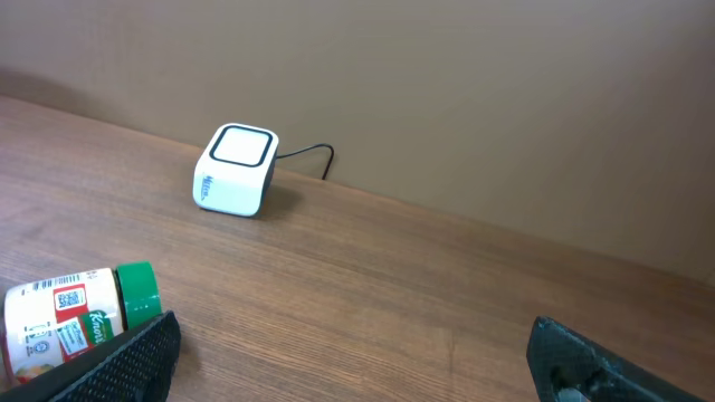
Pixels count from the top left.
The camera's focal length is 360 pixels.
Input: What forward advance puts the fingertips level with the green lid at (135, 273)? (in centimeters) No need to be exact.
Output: 14 cm
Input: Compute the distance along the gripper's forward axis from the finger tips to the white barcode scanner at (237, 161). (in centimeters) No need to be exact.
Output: 38 cm
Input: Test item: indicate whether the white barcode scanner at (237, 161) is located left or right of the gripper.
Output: left
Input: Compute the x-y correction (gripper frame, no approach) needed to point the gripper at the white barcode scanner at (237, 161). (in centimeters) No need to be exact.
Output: left by 15 cm and down by 8 cm
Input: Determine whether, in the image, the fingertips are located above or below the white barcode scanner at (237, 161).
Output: below
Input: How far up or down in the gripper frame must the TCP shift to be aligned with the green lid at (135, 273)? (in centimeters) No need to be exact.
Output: down by 8 cm
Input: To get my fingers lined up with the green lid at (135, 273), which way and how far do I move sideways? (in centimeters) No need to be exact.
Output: left by 16 cm
